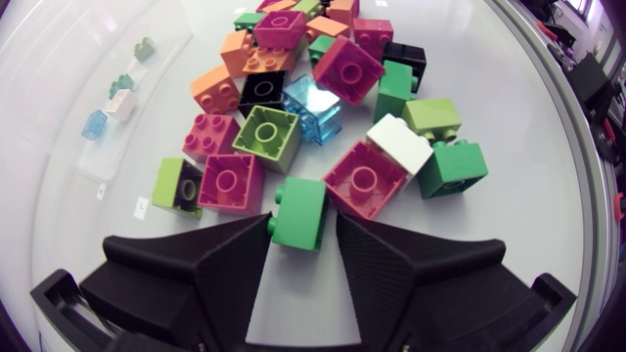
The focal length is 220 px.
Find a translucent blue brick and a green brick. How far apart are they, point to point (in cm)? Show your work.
Translucent blue brick: pixel (309, 102), depth ≈ 12.1 cm
Green brick: pixel (296, 228), depth ≈ 9.3 cm
Gap across the image ≈ 6.2 cm
Depth gap = 12.1 − 9.3 = 2.8 cm
Straight-line distance = √(gap across the image² + depth gap²) = √(6.2² + 2.8²) = 6.8 cm
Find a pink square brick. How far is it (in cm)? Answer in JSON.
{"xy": [233, 179], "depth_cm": 12.5}
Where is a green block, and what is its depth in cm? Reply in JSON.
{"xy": [453, 170], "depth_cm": 9.1}
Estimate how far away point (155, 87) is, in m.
0.208
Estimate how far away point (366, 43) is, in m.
0.154
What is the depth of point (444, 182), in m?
0.091
